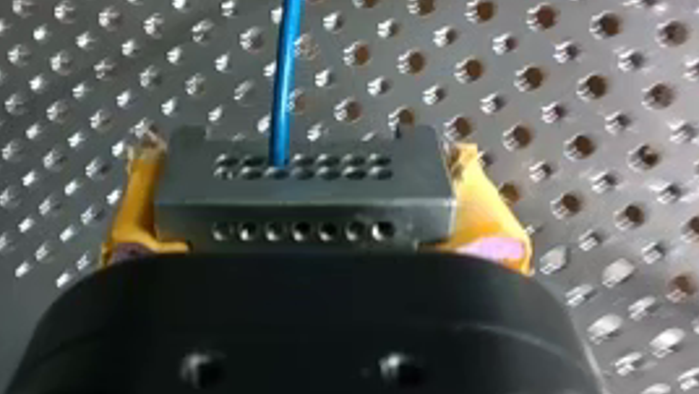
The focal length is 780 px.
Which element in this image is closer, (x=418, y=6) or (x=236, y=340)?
(x=236, y=340)

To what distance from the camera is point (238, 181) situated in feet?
0.382

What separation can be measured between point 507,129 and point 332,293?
20.3 cm

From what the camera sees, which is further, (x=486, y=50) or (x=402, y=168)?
(x=486, y=50)

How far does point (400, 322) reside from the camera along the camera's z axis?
0.263 feet

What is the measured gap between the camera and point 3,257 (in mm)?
325

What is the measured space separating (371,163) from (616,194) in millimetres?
171

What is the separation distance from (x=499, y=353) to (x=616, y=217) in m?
0.208

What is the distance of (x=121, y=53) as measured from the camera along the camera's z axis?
0.304 metres

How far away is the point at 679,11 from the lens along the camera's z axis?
0.262 m

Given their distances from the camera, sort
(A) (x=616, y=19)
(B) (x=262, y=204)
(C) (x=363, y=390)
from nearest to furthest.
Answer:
(C) (x=363, y=390)
(B) (x=262, y=204)
(A) (x=616, y=19)

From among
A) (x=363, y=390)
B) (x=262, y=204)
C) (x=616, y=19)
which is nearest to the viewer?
(x=363, y=390)

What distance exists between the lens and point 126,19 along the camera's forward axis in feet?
0.990

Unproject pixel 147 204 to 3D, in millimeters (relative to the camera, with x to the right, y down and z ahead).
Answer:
(-31, 1, 119)

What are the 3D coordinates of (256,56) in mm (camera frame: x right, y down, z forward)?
(-35, -53, 292)

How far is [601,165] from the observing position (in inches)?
10.66

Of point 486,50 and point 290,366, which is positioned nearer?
point 290,366

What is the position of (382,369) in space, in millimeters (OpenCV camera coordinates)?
(3, 17, 75)

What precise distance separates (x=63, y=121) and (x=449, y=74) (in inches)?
6.12

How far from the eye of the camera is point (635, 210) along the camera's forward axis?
0.272 metres

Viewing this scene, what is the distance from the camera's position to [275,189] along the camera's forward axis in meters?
0.115

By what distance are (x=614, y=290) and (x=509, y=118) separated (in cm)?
6.8

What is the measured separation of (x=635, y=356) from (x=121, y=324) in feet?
0.770
